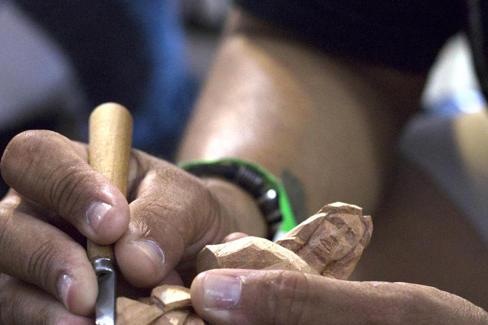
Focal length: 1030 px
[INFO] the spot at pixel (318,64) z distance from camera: 49.8 cm
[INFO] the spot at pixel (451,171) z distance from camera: 50.5 cm
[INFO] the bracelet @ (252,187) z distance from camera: 39.6 cm
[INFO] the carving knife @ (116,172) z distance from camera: 33.7 cm
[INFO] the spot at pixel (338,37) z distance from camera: 49.7 cm
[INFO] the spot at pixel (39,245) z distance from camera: 31.9 cm
